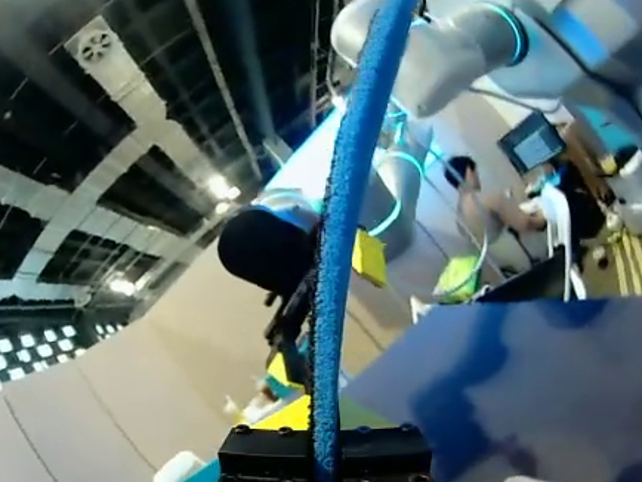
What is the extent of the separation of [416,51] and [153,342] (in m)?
2.740

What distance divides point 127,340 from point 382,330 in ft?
6.774

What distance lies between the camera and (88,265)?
6.287m

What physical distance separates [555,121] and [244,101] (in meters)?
5.975

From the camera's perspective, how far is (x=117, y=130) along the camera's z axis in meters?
4.628

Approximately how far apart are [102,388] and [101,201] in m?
5.061

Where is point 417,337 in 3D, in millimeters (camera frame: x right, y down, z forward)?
(283, 278, 851)

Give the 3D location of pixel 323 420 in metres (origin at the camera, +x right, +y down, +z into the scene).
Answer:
(0.000, 0.046, 0.071)

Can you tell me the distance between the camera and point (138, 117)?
4778 millimetres

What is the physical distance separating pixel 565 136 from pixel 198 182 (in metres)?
7.364

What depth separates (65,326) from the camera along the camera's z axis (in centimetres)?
605.4

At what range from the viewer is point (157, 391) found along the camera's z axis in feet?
6.775

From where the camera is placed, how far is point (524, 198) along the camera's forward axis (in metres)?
2.172

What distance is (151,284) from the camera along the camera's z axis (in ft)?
26.379

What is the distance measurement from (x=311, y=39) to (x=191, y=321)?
6.497 m

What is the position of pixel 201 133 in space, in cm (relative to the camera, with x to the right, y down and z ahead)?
(-258.8, -240.2, 625.7)

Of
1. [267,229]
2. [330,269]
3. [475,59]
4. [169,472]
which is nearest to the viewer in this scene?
[330,269]

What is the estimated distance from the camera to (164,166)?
20.229 ft

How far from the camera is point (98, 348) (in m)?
1.935

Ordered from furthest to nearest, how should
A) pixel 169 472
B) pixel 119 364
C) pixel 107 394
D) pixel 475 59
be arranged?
1. pixel 119 364
2. pixel 107 394
3. pixel 169 472
4. pixel 475 59

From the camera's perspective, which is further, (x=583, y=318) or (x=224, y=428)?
(x=224, y=428)

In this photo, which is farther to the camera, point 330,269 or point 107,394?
point 107,394

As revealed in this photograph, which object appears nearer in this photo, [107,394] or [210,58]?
[107,394]
